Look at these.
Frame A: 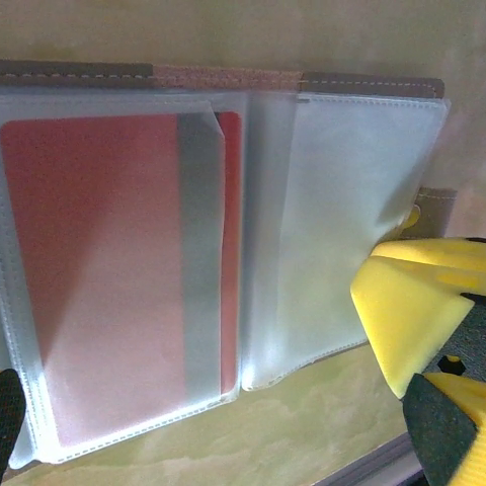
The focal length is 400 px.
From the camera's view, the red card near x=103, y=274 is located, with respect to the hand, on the left.
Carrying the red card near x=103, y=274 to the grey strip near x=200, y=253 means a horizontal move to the right in the frame.
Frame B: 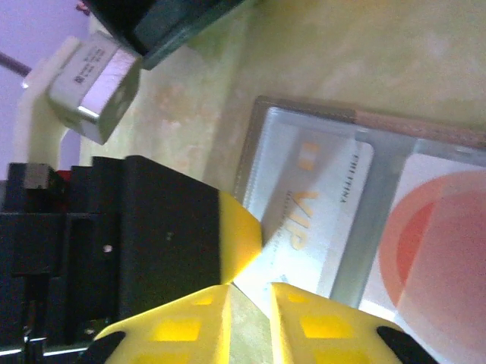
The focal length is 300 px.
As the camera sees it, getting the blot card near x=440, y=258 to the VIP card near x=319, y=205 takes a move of 3 cm left, 1 cm up and 4 cm forward.
